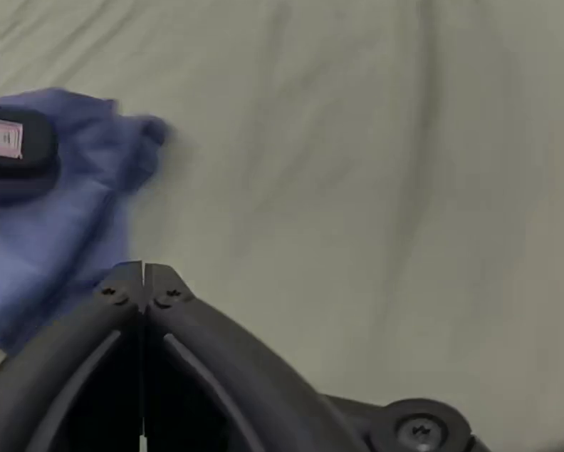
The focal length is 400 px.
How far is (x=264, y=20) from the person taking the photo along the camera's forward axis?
1.008ft

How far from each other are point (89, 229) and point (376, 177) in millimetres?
157

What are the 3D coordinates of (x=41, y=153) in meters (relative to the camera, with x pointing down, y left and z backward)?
(-0.030, 0.111, -0.164)

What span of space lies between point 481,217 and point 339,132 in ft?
0.316

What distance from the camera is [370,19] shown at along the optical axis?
11.54 inches

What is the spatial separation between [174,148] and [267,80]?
0.268ft

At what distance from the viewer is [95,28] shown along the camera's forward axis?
332 mm

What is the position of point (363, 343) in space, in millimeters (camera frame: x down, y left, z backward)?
(53, -38, -183)

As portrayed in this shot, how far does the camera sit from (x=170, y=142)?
248 millimetres

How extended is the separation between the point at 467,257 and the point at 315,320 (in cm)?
8.0

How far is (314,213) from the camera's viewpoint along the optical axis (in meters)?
0.218

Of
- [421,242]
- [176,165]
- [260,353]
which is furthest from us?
[176,165]

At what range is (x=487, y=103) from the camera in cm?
24.2

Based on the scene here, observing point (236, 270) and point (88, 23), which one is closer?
point (236, 270)

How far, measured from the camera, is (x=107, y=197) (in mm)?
214

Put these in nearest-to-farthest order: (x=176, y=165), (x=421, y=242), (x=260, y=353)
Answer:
(x=260, y=353) < (x=421, y=242) < (x=176, y=165)

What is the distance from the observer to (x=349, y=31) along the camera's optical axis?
288 mm

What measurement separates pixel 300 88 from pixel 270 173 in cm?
7.2

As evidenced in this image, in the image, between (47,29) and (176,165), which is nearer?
(176,165)

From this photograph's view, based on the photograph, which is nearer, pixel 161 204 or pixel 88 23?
pixel 161 204

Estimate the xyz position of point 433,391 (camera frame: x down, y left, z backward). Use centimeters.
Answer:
(7.4, -6.9, -16.9)

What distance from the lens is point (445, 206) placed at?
21.1 centimetres

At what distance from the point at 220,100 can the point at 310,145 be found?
73mm
